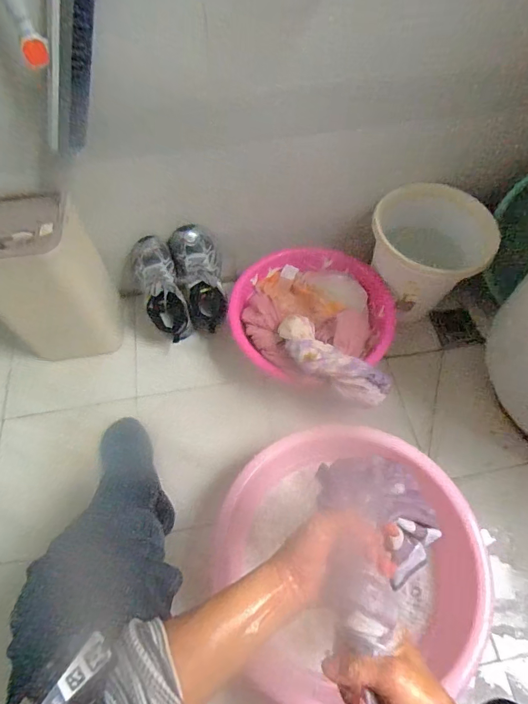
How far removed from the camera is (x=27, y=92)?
61.8 cm

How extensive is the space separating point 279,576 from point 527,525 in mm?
690

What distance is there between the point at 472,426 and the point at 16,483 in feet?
3.21

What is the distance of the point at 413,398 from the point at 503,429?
19.6cm

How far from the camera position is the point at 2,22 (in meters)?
0.53

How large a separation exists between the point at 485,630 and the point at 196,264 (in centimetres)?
82.1

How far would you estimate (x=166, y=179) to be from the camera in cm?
83.3

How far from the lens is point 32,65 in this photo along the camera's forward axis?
56.5 cm

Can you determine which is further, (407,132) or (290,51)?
(407,132)

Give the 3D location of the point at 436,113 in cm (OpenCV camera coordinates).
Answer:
(36.1, -49.9, 83.7)

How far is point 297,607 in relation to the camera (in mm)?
374

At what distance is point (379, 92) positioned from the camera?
2.626 feet

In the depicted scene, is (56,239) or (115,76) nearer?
(115,76)

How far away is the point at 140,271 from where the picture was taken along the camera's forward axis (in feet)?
2.98

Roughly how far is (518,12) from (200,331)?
873 millimetres

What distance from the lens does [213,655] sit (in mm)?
336

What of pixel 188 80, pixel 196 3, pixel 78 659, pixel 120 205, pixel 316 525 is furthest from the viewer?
pixel 120 205

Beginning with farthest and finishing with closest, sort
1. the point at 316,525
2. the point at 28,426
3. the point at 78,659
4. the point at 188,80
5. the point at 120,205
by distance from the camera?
the point at 28,426
the point at 120,205
the point at 188,80
the point at 316,525
the point at 78,659

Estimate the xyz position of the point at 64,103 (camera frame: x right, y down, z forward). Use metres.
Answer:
(-0.297, -0.370, 0.596)

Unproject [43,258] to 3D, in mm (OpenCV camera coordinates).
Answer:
(-406, -172, 737)

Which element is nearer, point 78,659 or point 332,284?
point 78,659

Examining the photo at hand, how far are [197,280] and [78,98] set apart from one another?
385 mm

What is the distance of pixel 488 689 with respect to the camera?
25.18 inches
